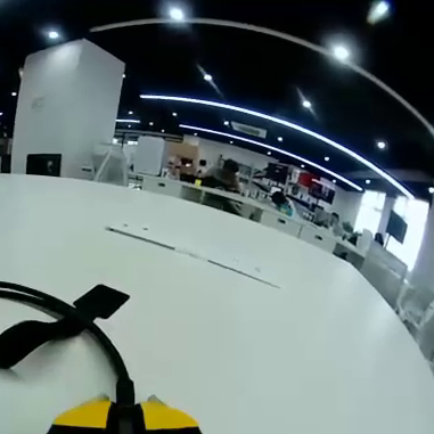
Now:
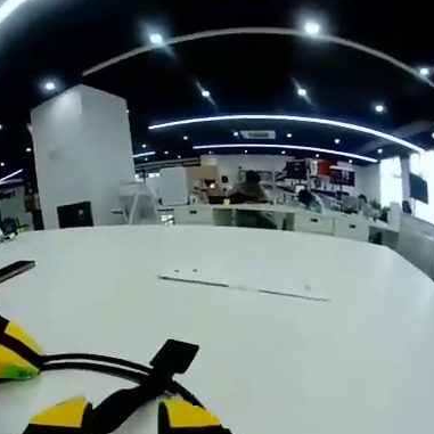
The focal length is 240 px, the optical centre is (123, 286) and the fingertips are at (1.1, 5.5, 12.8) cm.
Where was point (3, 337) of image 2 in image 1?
out of view
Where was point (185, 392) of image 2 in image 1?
[102, 337]
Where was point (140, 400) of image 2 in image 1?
[51, 334]
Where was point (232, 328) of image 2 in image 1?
[170, 287]
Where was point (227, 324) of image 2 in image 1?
[165, 282]
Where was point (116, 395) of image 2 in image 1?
[27, 325]
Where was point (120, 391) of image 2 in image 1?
[32, 322]
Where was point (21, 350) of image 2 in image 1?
out of view
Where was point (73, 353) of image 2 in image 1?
out of view
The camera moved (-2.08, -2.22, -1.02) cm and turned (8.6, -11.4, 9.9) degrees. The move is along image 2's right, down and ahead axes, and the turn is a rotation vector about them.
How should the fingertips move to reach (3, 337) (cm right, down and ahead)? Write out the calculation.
Match in image 1: out of view, so can't triangulate
Depth by eye ≈ 20.1 cm
Right of the camera ≈ -11.1 cm
Down from the camera ≈ 4.8 cm
From the fingertips = (right, down, depth) − fingertips = (-11.1, 4.8, 20.1) − (1.1, 5.5, 12.8) = (-12.2, -0.7, 7.3) cm
Between the fingers? no
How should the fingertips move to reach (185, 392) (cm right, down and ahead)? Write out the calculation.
Match in image 1: (102, 337)
Lens distortion: too large to triangulate
Depth by eye ≈ 16.6 cm
Right of the camera ≈ 4.7 cm
Down from the camera ≈ 8.1 cm
From the fingertips = (right, down, depth) − fingertips = (4.7, 8.1, 16.6) − (1.1, 5.5, 12.8) = (3.6, 2.6, 3.8) cm
Between the fingers? no
